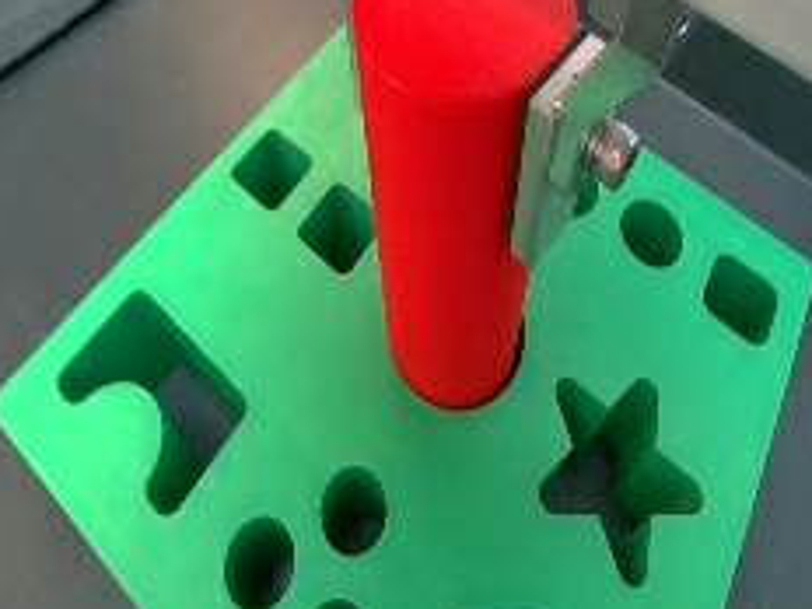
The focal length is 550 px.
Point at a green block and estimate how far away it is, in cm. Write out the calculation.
Position in the image: (663, 334)
Opposite edges: (90, 300), (741, 548)
Span in pixels = sqrt((741 - 90)^2 + (548 - 300)^2) = 697 px
Real span: about 24.0 cm
Depth = focal length * real span / span in pixels = 550 * 24.0 / 697 = 18.9 cm
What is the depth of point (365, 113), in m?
0.127
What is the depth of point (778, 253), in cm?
22.8
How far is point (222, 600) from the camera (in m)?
0.165
